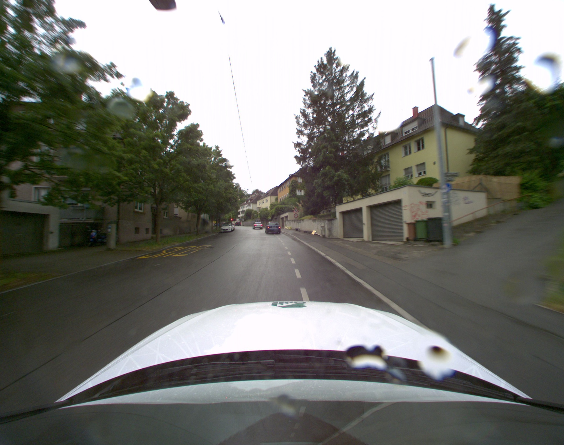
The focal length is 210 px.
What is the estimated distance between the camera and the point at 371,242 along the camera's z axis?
41.5 ft

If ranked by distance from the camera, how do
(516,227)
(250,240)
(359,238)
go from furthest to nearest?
(250,240)
(359,238)
(516,227)

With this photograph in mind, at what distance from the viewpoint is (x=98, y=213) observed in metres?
15.2

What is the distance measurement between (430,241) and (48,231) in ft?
66.0

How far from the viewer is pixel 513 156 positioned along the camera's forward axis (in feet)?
47.8

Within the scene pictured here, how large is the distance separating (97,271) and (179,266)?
10.0 feet

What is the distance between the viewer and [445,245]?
321 inches

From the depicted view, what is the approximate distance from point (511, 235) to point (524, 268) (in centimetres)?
404

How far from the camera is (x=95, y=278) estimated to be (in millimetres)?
6306

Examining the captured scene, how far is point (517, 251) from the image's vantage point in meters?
6.22

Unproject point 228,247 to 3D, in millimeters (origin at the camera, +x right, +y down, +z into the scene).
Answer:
(-3334, 1511, 12309)

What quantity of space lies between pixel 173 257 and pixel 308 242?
27.0 ft

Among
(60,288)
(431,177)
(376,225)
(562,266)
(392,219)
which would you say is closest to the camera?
(562,266)

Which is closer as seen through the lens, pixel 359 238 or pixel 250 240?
pixel 359 238

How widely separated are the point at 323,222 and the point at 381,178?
49.0ft

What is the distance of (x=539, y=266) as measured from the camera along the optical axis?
16.2 feet

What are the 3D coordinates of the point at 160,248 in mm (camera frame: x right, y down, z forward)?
(-8027, 1714, 13540)

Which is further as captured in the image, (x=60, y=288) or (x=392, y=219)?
(x=392, y=219)

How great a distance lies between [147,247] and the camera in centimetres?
1334

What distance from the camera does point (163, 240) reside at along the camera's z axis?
612 inches

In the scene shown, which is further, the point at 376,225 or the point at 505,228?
the point at 376,225

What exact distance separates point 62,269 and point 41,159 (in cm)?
439

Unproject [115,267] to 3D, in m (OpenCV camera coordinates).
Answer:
(-6.51, 1.75, 8.08)
